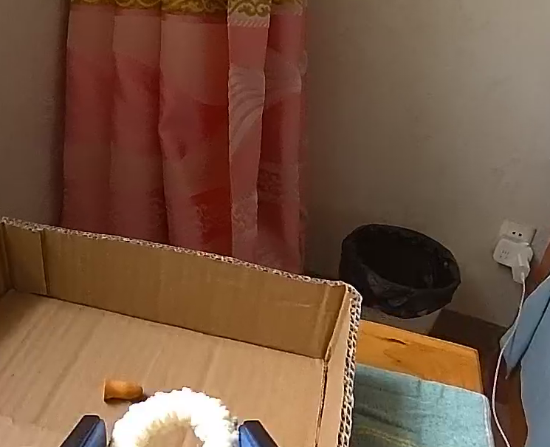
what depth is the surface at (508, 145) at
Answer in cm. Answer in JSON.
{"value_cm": 110.1}
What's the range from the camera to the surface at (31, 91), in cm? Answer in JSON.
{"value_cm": 69.4}
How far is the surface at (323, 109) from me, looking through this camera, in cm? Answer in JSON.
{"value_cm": 113.6}
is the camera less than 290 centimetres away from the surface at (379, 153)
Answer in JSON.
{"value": true}
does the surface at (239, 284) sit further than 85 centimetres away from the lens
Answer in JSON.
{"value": false}
